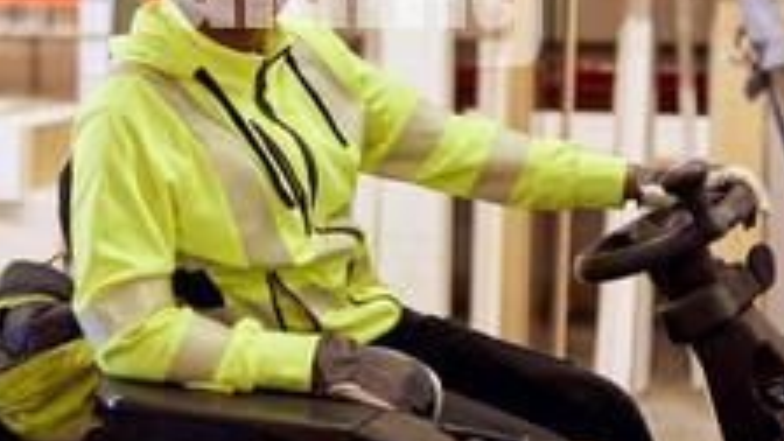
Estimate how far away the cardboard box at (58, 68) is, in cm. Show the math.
Endpoints: (56, 37), (56, 98)
Actual size ≈ 36.9 cm
Size in pixels = 98 − 37 = 61 px
Focal length ≈ 1510 px
Distance from the camera = focal length × actual size ÷ size in pixels = 1510 × 36.9 ÷ 61 = 913.4 cm
